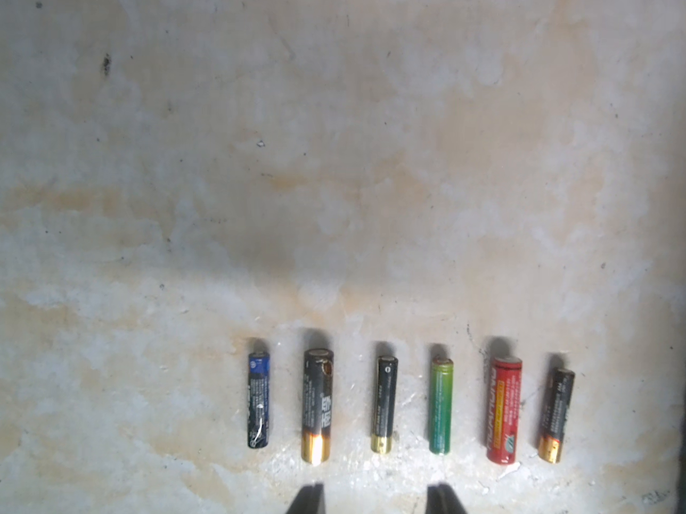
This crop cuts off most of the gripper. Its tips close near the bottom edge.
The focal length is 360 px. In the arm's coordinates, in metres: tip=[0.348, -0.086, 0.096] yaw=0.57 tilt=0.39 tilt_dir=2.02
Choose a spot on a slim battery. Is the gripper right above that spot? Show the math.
Slim battery: at (384, 363)
Spot straight below the gripper: (377, 401)
Offset right in the image ≈ 0.004 m
Offset up in the image ≈ 0.017 m
Image right, in the arm's axes = (cos(yaw), sin(yaw)) = (cos(0.57), sin(0.57)) = (0.842, 0.540)
Image up, in the arm's axes = (-sin(yaw), cos(yaw)) = (-0.540, 0.842)
Move = offset right × image right + offset up × image up = 0.004 × (0.842, 0.540) + 0.017 × (-0.540, 0.842) = (-0.006, 0.016) m
Target = tip + move = (0.348, -0.086) + (-0.006, 0.016) = (0.342, -0.070) m
Distance to move = √((-0.006)² + 0.016²) = 0.017 m
Lined up (within 0.02 m)? 0.017 < 0.02, so yes
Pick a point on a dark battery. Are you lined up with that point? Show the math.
Dark battery: at (256, 359)
Spot straight below the gripper: (377, 401)
Offset right in the image ≈ -0.054 m
Offset up in the image ≈ 0.019 m
Image right, in the arm's axes = (cos(yaw), sin(yaw)) = (cos(0.57), sin(0.57)) = (0.842, 0.540)
Image up, in the arm's axes = (-sin(yaw), cos(yaw)) = (-0.540, 0.842)
Move = offset right × image right + offset up × image up = -0.054 × (0.842, 0.540) + 0.019 × (-0.540, 0.842) = (-0.056, -0.013) m
Target = tip + move = (0.348, -0.086) + (-0.056, -0.013) = (0.292, -0.099) m
Distance to move = √((-0.056)² + (-0.013)²) = 0.057 m
Lined up (within 0.02 m)? 0.057 ≥ 0.02, so no
